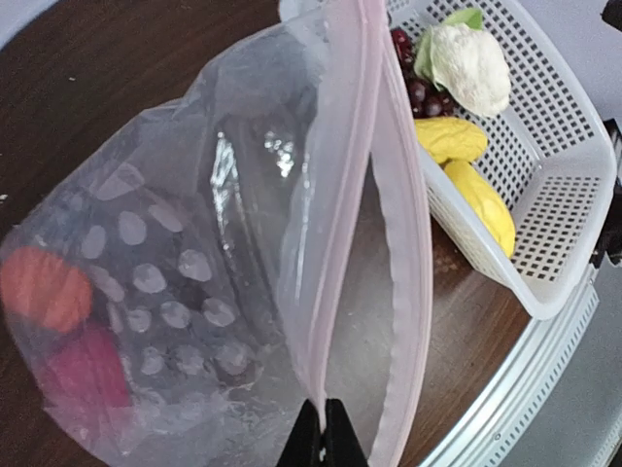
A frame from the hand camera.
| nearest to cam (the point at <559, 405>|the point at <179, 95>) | the point at <179, 95> |
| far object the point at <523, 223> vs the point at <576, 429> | the point at <576, 429> |
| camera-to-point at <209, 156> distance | 0.269 meters |
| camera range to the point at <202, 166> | 0.268 meters |
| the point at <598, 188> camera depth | 0.273 meters |
